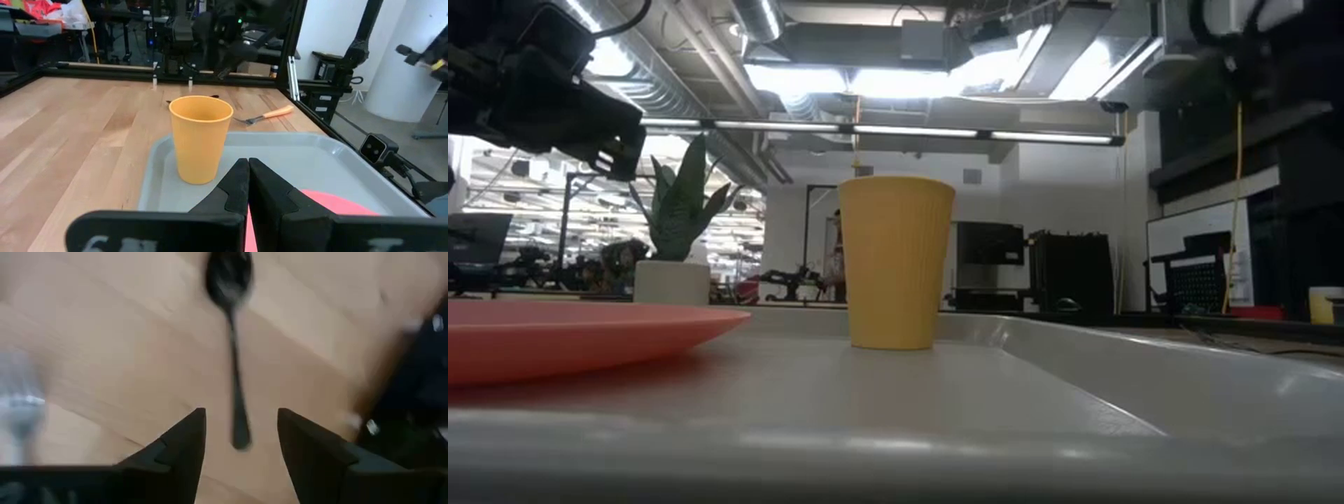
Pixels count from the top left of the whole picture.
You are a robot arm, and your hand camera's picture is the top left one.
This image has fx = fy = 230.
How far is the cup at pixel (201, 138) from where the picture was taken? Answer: About 0.9 feet.
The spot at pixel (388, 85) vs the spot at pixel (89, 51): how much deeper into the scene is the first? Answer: The spot at pixel (388, 85) is farther by 1.4 feet.
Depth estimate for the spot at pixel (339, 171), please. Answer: 1.3 feet, roughly.
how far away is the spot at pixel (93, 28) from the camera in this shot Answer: Somewhere near 7.1 feet.
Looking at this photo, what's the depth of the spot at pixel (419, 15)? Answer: Roughly 7.9 feet from the viewpoint.
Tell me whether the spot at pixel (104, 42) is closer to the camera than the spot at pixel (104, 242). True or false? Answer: False
